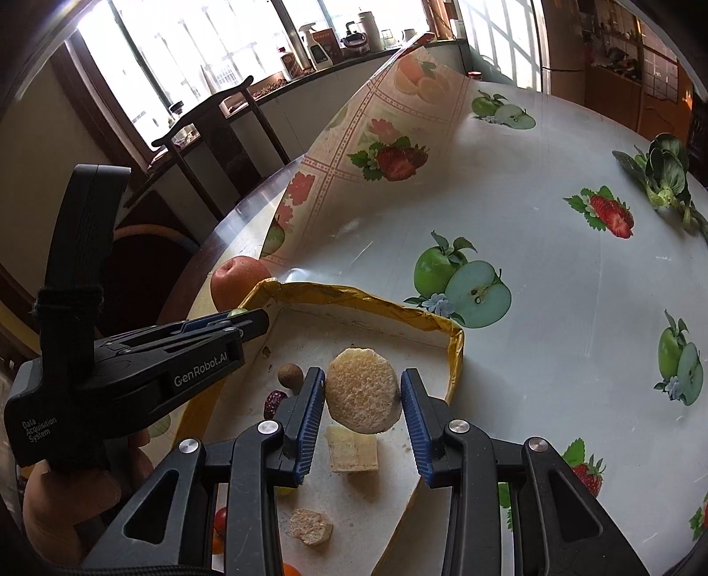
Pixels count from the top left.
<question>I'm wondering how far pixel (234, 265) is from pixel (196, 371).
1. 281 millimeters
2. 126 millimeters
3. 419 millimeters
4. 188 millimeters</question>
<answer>4.</answer>
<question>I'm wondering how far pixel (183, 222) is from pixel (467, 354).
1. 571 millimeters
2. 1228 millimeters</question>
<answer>2.</answer>
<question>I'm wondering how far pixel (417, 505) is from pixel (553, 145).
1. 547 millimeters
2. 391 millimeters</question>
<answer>2.</answer>
